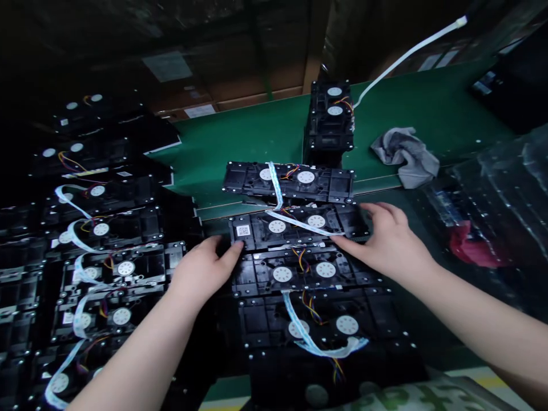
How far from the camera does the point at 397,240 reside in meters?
0.214

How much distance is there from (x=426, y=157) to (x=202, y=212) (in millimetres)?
553

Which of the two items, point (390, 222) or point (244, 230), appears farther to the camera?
point (244, 230)

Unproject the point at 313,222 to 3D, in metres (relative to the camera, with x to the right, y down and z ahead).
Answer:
(0.054, 0.032, 0.254)

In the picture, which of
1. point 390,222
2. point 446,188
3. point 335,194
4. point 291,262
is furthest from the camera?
point 446,188

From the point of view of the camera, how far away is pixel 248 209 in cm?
45.3

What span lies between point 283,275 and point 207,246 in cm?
11.3

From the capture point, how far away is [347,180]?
29.1 cm

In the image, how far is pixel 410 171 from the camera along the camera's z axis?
0.430 m

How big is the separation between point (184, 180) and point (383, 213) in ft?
1.528

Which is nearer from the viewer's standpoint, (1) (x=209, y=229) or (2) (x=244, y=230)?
(2) (x=244, y=230)

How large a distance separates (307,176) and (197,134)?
1.482 ft

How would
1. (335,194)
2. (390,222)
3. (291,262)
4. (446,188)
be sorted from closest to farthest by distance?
1. (390,222)
2. (291,262)
3. (335,194)
4. (446,188)

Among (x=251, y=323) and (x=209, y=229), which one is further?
(x=209, y=229)

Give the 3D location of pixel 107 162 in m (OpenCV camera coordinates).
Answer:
(-0.324, -0.109, 0.335)

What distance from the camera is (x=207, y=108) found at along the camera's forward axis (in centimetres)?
62.8

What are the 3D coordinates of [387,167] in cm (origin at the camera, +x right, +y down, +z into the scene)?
(27.9, -12.4, 46.1)

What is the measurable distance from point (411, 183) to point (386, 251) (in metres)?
0.314

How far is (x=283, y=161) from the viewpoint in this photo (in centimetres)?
47.0

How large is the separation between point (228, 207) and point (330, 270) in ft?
1.024

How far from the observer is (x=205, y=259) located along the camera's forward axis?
8.64 inches

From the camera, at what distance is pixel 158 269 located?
27.5 cm

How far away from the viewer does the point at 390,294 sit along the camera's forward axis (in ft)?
0.841
